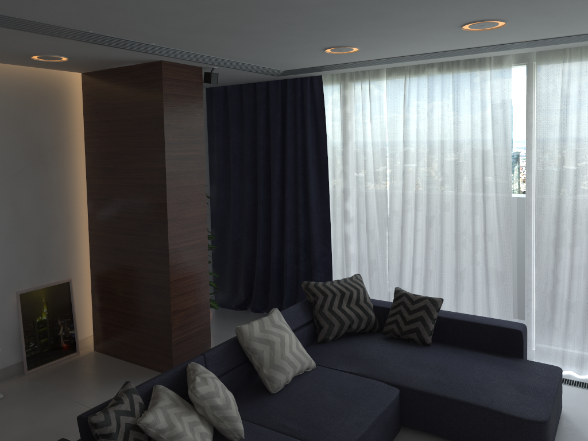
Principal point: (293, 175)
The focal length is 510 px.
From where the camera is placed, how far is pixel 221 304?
599 centimetres

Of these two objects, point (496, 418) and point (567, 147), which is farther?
point (567, 147)

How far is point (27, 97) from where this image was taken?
168 inches

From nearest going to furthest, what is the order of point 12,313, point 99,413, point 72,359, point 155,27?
point 99,413
point 155,27
point 12,313
point 72,359

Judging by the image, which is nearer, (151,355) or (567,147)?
(567,147)

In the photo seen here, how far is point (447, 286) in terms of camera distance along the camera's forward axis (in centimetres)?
460

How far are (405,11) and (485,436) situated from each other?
8.14 feet

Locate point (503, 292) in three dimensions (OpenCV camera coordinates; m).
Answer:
(1.78, 1.00, 4.32)

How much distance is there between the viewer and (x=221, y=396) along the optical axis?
2.69 m

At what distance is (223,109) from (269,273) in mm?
1927

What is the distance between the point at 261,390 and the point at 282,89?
3136 millimetres

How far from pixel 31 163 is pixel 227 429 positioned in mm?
2900

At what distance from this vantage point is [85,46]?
3392mm

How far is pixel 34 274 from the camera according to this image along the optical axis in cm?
434

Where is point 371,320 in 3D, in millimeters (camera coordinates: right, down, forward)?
(630, 1177, 4104)

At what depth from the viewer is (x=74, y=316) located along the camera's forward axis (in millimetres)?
4616

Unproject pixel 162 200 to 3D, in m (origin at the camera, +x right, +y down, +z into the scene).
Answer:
(-1.06, 0.20, 4.08)

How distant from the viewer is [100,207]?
4522 mm

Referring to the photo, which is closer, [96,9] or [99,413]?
[99,413]

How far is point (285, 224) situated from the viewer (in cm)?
536

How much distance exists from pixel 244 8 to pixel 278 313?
209 cm

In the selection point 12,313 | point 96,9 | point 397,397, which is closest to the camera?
point 96,9

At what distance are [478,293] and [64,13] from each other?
3815 millimetres
